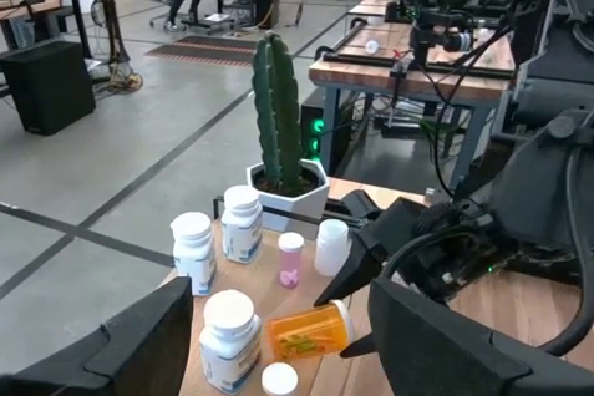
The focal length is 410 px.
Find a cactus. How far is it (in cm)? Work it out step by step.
Location: (277, 106)
Endpoints: (258, 115), (297, 112)
Size in pixels = sqrt((297 - 258)^2 + (115 - 112)^2) = 39 px
Physical size: about 6.0 cm
Depth = focal length * physical size / size in pixels = 410 * 6.0 / 39 = 63.1 cm
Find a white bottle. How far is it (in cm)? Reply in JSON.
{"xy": [229, 340], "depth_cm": 30.8}
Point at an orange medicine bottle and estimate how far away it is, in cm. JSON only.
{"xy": [329, 334], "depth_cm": 33.1}
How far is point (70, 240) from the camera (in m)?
2.10
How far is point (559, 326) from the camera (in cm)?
58.8
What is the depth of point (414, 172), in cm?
237.1
